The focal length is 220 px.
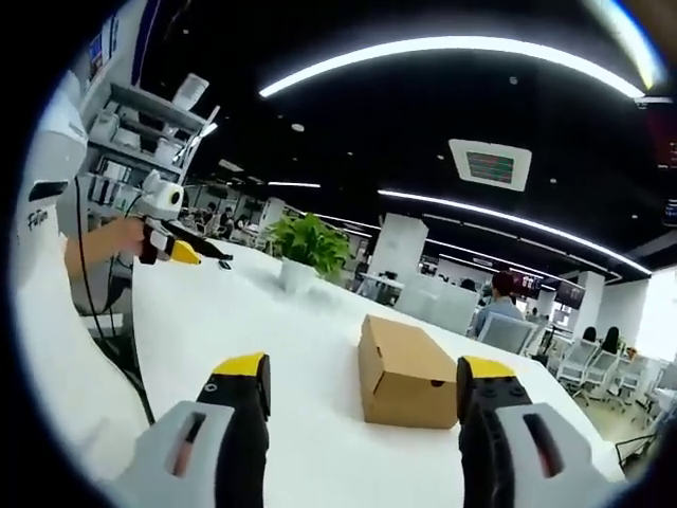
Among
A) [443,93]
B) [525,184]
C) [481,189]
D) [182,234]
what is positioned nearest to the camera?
[182,234]

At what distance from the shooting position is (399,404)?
0.257 metres

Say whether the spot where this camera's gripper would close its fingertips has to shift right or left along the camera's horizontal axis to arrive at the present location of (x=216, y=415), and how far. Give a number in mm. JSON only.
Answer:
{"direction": "left", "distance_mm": 57}

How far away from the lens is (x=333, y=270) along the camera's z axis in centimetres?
92.8

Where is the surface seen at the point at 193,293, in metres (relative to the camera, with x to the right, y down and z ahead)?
(-0.424, 0.093, 0.461)

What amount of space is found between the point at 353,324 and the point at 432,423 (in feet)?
1.625

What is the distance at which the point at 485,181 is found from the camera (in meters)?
2.514

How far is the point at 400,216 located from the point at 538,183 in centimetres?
345.7

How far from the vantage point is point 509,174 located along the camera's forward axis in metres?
2.073

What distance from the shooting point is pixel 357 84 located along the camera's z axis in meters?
1.841

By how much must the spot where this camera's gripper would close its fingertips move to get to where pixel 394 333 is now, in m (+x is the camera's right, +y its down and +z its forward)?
(0.067, 0.101, 0.309)

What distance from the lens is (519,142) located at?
1.676 m

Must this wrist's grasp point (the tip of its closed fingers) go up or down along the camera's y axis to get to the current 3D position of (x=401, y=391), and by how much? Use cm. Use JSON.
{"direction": "down", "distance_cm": 12.3}

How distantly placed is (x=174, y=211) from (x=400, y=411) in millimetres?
489

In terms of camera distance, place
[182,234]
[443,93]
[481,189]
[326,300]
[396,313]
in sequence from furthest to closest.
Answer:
[481,189] → [443,93] → [396,313] → [326,300] → [182,234]

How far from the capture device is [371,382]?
0.292 metres

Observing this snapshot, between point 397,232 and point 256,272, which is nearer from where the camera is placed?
point 256,272

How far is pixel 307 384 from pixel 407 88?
2418 millimetres

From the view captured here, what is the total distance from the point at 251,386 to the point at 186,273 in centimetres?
71.8

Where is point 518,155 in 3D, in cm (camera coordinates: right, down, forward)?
(170.0, -107.5, 167.4)

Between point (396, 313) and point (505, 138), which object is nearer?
point (396, 313)

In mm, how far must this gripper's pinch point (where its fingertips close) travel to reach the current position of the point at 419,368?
204

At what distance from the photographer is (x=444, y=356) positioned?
0.369m

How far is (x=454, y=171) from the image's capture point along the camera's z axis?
289.7cm

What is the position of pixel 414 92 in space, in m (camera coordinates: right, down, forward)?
(0.583, -1.658, 1.722)

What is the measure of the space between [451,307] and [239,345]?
1.116m

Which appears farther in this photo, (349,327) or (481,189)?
(481,189)
